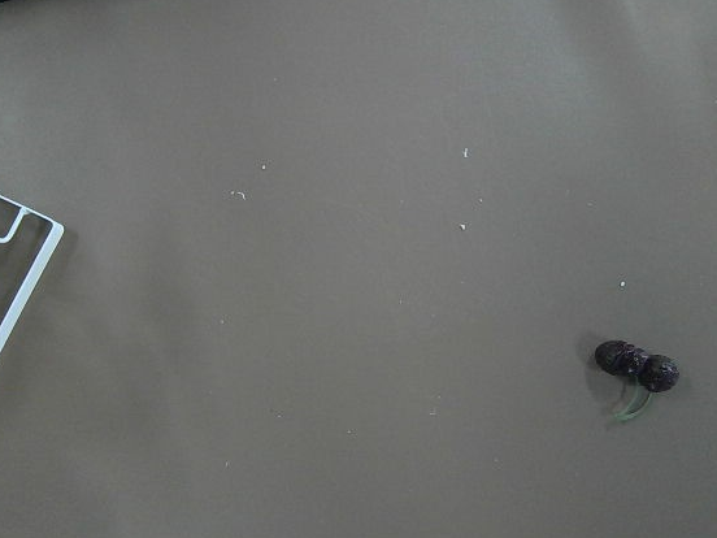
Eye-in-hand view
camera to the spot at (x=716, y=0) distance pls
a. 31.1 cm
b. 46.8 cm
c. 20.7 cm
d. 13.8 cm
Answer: b.
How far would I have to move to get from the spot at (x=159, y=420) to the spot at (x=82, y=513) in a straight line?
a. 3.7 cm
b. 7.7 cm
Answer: b.
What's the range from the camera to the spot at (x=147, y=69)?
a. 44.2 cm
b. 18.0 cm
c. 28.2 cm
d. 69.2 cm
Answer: a.
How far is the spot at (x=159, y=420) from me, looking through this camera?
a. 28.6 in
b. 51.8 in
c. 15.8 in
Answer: c.
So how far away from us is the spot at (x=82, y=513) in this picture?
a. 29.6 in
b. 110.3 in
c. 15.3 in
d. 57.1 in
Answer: c.
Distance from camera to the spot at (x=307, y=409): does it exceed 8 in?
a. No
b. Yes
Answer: b.
